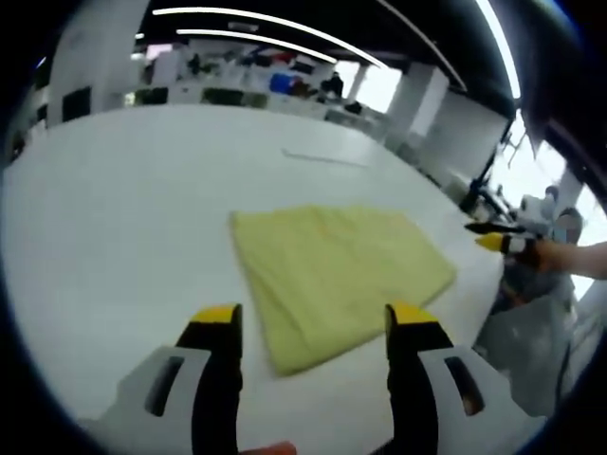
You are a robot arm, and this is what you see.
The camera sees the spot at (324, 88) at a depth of 3.33 m.
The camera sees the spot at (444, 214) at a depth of 0.59 m.
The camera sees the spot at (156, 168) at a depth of 0.29 m.
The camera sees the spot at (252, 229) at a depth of 0.26 m.
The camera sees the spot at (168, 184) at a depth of 0.27 m.
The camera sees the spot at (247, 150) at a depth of 0.46 m.
